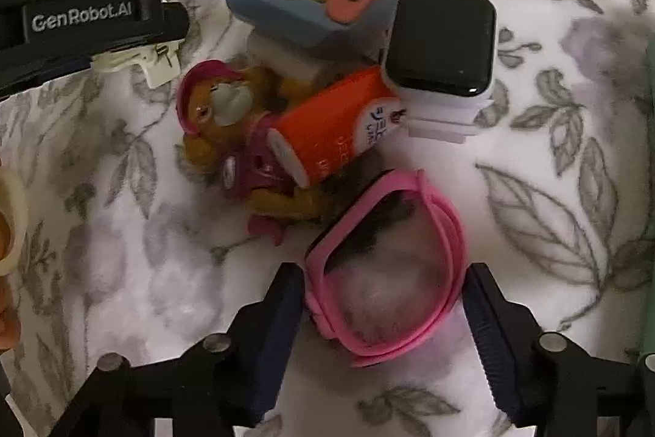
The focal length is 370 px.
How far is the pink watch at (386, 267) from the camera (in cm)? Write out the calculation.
Physical size: about 4.7 cm
Edge pixels: (338, 219), (441, 321)
Apparent size = sqrt((441 - 338)^2 + (321 - 219)^2) = 145 px
Depth = focal length * physical size / apparent size = 370 * 4.7 / 145 = 12.0 cm
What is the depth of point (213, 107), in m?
0.13
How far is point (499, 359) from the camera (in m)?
0.08
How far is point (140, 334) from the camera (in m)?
0.14
